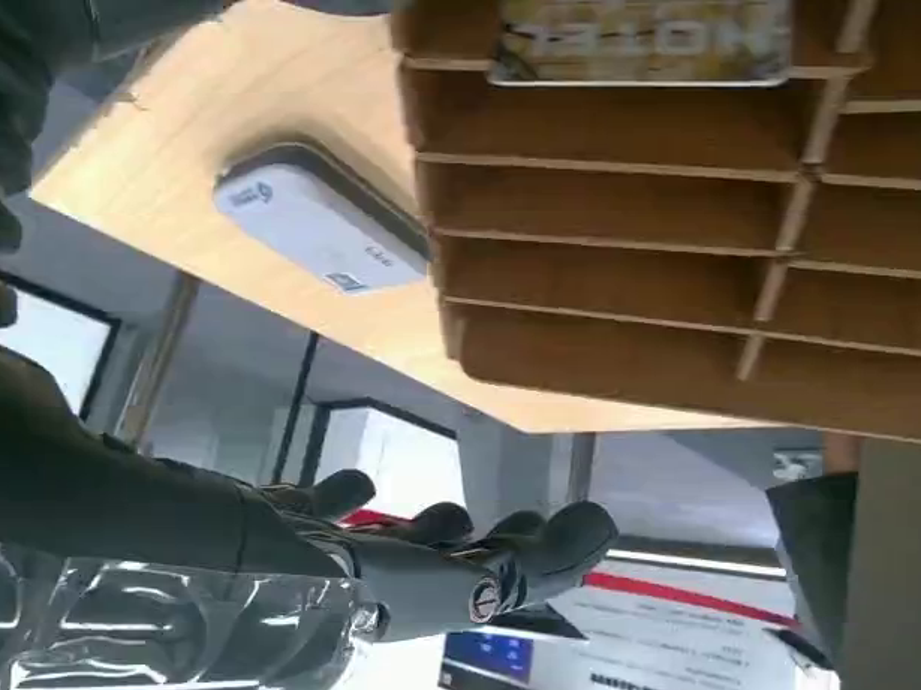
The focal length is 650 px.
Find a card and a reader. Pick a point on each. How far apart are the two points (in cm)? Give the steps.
Card: at (641, 36), depth ≈ 14.5 cm
Reader: at (316, 225), depth ≈ 38.2 cm
Difference in the image plane ≈ 12.3 cm
Depth difference = 38.2 - 14.5 = 23.7 cm
Straight-line distance = √(difference in the image plane² + depth difference²) = √(12.3² + 23.7²) = 26.7 cm
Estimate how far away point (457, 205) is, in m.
0.201
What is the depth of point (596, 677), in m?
7.347
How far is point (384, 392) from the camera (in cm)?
366.0
